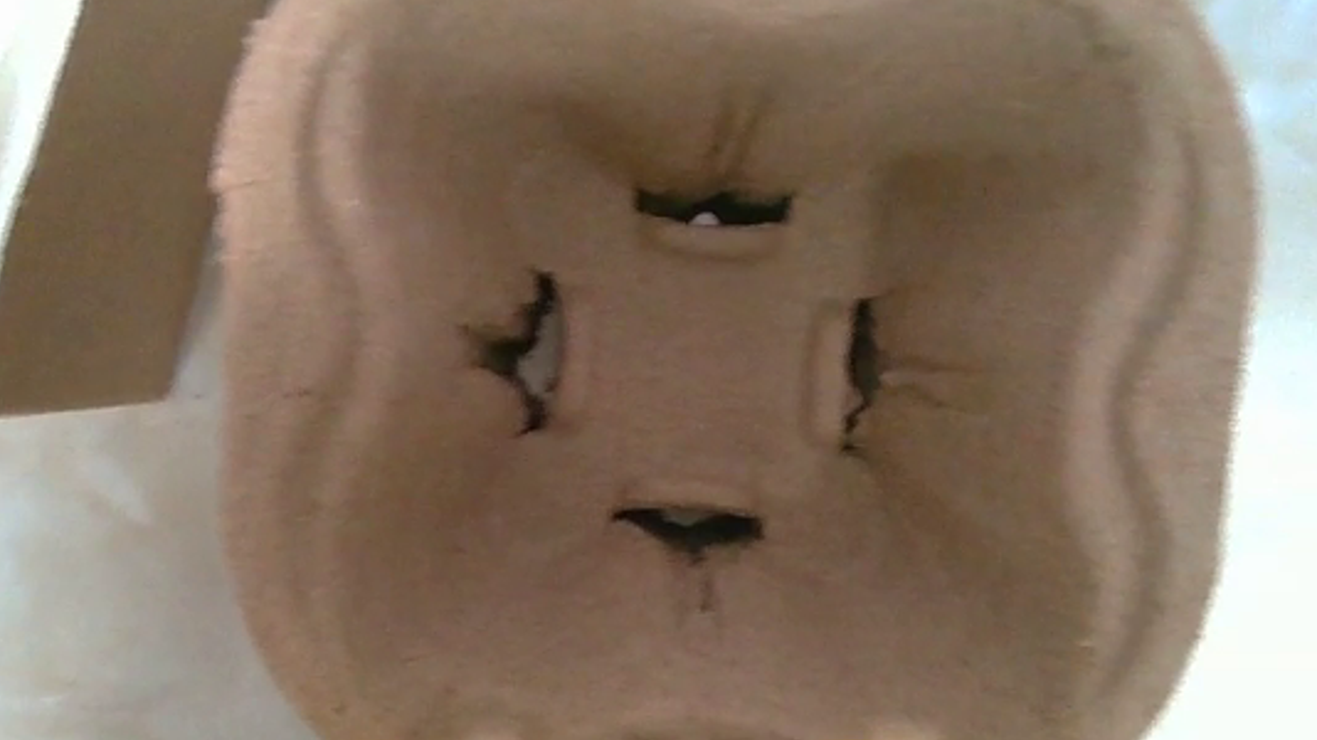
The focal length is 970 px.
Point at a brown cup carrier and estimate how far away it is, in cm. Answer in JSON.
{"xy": [741, 228], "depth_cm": 14.1}
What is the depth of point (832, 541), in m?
0.137
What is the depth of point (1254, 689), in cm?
18.0
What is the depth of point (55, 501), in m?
0.180
